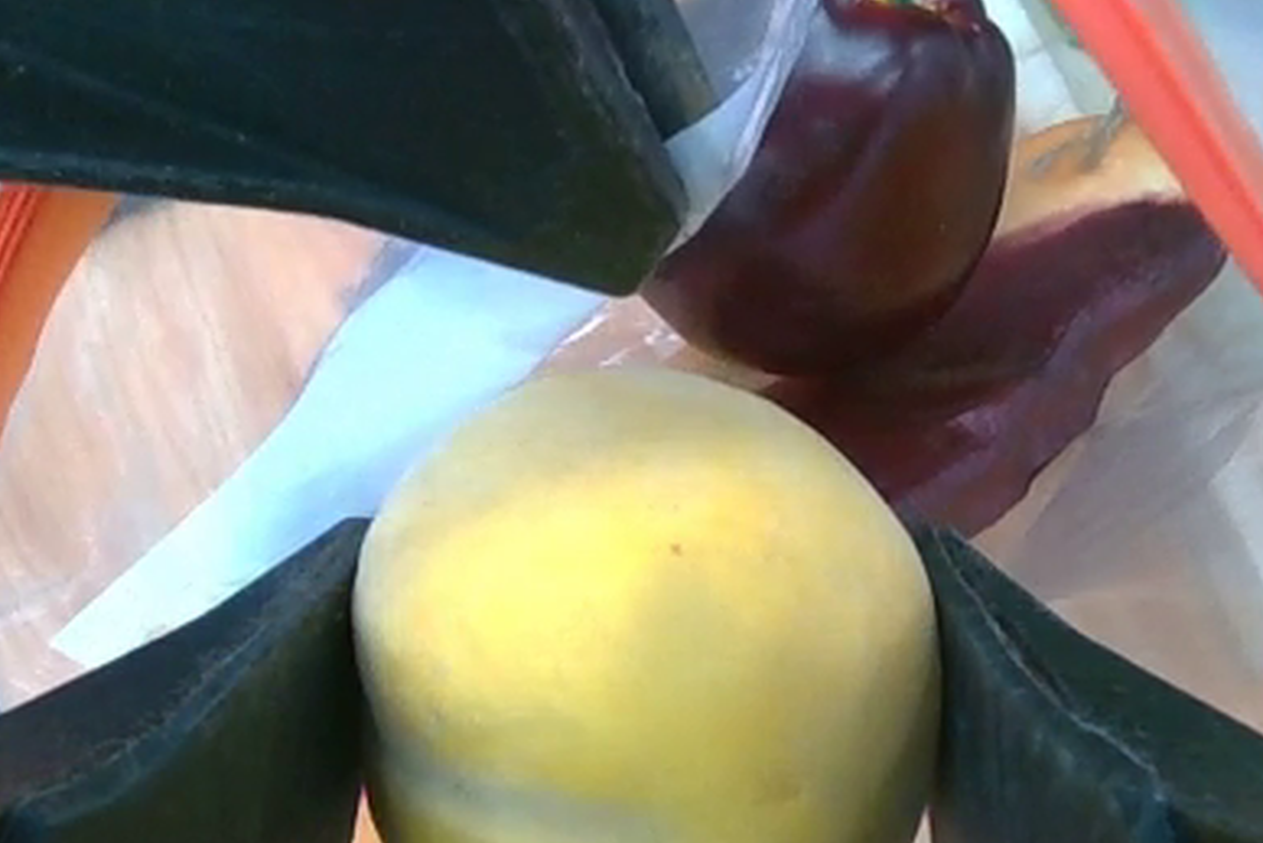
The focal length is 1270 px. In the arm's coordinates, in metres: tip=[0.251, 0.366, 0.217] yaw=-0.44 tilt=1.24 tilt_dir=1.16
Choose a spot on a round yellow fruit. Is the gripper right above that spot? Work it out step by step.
Round yellow fruit: at (642, 613)
Spot straight below the gripper: (648, 558)
Gap right in the picture ≈ 0.005 m
Gap up in the picture ≈ -0.014 m
Picture right, in the arm's axes = (cos(yaw), sin(yaw)) = (cos(-0.44), sin(-0.44)) = (0.905, -0.426)
Picture up, in the arm's axes = (-sin(yaw), cos(yaw)) = (0.426, 0.905)
Move = gap right × picture right + gap up × picture up = 0.005 × (0.905, -0.426) + (-0.014) × (0.426, 0.905) = (-0.001, -0.015) m
New position = tip + move = (0.251, 0.366) + (-0.001, -0.015) = (0.250, 0.351) m
Distance to move = √((-0.001)² + (-0.015)²) = 0.015 m
Lined up (within 0.02 m)? 0.015 < 0.02, so yes
